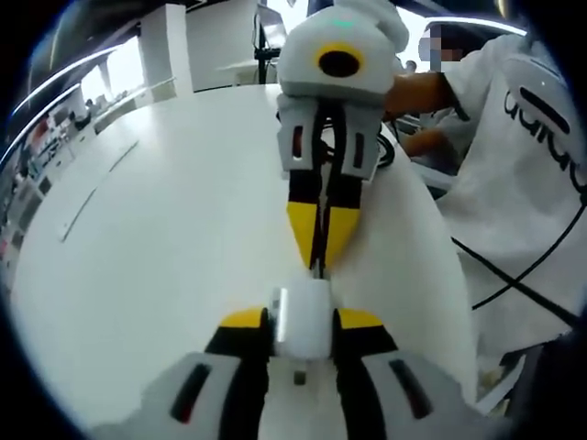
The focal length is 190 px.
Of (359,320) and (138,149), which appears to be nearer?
(359,320)

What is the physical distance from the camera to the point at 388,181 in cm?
22.6

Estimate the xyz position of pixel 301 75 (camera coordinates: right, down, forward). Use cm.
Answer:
(0.2, -8.7, 9.4)

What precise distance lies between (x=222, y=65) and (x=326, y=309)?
202.92 inches

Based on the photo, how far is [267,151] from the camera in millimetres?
256

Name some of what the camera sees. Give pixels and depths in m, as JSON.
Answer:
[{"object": "white tabletop", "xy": [165, 229], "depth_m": 0.165}, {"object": "white charger adapter", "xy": [301, 321], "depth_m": 0.092}]

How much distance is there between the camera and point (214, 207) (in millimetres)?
186

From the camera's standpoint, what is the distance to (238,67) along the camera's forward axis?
155.1cm

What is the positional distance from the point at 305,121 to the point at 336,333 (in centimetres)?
13.8

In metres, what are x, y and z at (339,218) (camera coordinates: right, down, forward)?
(0.030, 0.000, 0.133)

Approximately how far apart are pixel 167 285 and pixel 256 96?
1.733 ft

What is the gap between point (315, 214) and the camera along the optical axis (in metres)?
0.133

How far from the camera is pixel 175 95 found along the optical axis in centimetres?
270.8

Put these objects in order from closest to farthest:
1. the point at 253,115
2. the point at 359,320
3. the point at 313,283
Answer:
the point at 359,320 → the point at 313,283 → the point at 253,115

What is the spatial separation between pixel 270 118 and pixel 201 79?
5.049 m

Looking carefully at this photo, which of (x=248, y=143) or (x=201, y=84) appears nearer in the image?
(x=248, y=143)

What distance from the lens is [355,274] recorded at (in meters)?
0.145

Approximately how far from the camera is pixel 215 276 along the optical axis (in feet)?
0.458
